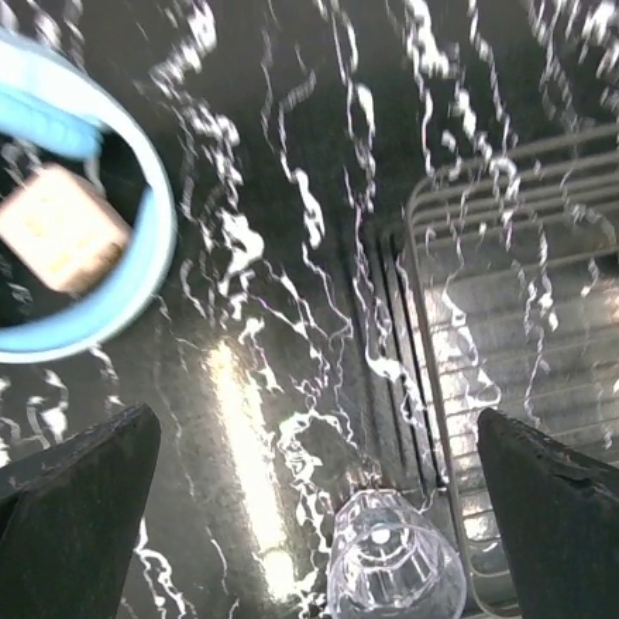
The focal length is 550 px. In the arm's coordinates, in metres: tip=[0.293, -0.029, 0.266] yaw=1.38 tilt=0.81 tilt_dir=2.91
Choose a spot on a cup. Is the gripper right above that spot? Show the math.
Cup: pixel (396, 585)
Going straight down, the gripper lands at: (308, 352)
Gap right in the image ≈ 0.065 m
Gap up in the image ≈ -0.169 m
Image right, in the arm's axes = (cos(yaw), sin(yaw)) = (cos(1.38), sin(1.38)) = (0.190, 0.982)
Image up, in the arm's axes = (-sin(yaw), cos(yaw)) = (-0.982, 0.190)
Move = gap right * image right + gap up * image up = 0.065 * (0.190, 0.982) + (-0.169) * (-0.982, 0.190) = (0.178, 0.032) m
Goal = tip + move = (0.293, -0.029) + (0.178, 0.032) = (0.471, 0.003) m
Length of the move = sqrt(0.178^2 + 0.032^2) = 0.181 m
Lined up (within 0.02 m)? 0.181 >= 0.02, so no
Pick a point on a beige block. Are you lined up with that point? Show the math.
Beige block: pixel (66, 233)
Going straight down, the gripper lands at: (308, 352)
Gap right in the image ≈ -0.148 m
Gap up in the image ≈ 0.075 m
Image right, in the arm's axes = (cos(yaw), sin(yaw)) = (cos(1.38), sin(1.38)) = (0.190, 0.982)
Image up, in the arm's axes = (-sin(yaw), cos(yaw)) = (-0.982, 0.190)
Move = gap right * image right + gap up * image up = -0.148 * (0.190, 0.982) + 0.075 * (-0.982, 0.190) = (-0.102, -0.131) m
Goal = tip + move = (0.293, -0.029) + (-0.102, -0.131) = (0.191, -0.160) m
Length of the move = sqrt((-0.102)^2 + (-0.131)^2) = 0.166 m
Lined up (within 0.02 m)? 0.166 >= 0.02, so no
